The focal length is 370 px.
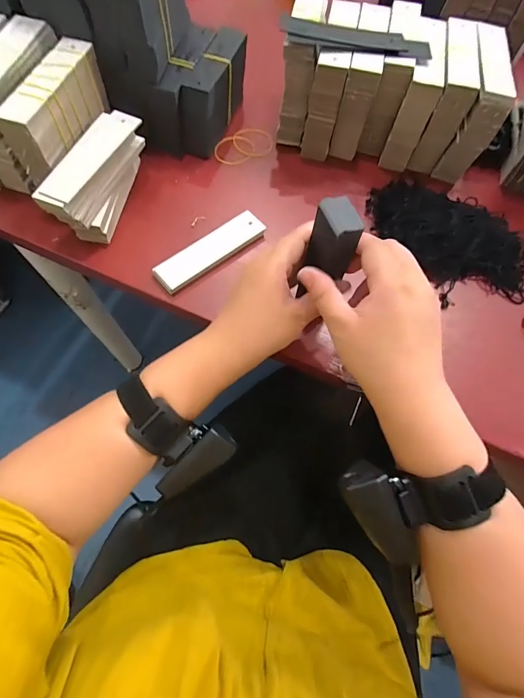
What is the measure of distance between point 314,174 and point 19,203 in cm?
35.4

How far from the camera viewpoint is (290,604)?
1.263 ft

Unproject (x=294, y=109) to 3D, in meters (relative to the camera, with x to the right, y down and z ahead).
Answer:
(0.039, -0.286, 0.437)

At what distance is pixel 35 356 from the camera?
1214mm

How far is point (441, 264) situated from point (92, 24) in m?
0.44

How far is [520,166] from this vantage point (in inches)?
17.37

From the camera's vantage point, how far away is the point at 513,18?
0.55 meters

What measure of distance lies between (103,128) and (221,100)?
0.481ft

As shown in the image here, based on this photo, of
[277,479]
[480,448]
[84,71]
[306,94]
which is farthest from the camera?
[277,479]

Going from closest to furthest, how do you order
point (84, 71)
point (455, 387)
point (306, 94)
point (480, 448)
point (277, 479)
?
point (480, 448) < point (84, 71) < point (306, 94) < point (277, 479) < point (455, 387)

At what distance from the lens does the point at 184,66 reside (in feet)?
1.37

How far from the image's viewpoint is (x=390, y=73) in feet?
1.29

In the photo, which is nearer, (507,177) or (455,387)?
(507,177)

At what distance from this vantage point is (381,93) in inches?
16.33

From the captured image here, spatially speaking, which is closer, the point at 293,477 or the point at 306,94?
the point at 306,94

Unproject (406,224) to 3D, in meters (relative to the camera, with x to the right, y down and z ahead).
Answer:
(0.154, -0.133, 0.389)

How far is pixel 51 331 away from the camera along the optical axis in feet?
4.00

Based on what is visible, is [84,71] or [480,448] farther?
[84,71]

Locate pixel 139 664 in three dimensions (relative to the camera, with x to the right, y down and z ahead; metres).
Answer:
(-0.070, 0.181, 0.210)

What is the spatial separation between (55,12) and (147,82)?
106 mm

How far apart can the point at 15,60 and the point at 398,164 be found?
0.42 metres

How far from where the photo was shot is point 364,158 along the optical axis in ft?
1.55

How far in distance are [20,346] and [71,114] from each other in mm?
1062
